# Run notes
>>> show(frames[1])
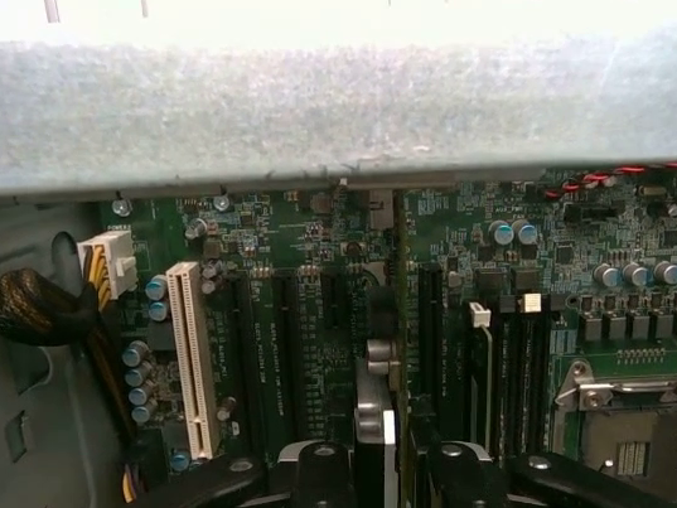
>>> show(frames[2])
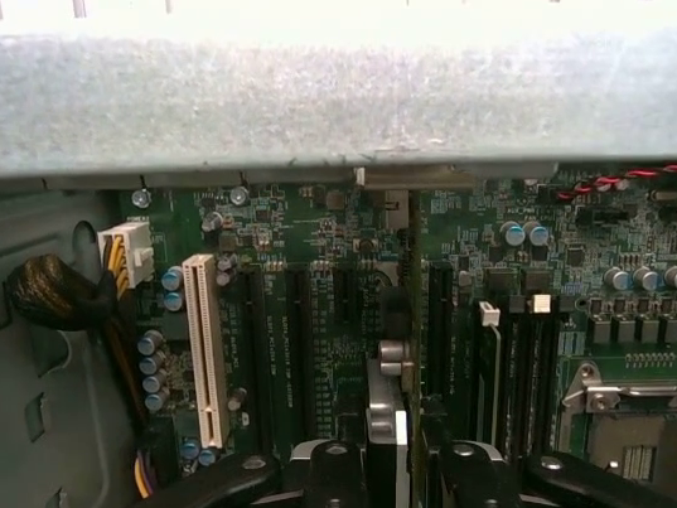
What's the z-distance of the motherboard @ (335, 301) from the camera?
approx. 0.212 m
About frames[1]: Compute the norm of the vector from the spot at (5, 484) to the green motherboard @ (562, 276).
approx. 0.217 m
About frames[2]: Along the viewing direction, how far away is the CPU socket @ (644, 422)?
approx. 0.220 m
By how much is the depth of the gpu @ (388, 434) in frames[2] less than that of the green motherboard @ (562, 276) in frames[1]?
0.086 m
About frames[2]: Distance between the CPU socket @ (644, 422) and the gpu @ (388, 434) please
approx. 0.164 m
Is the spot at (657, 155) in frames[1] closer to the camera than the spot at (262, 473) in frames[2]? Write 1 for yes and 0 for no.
1
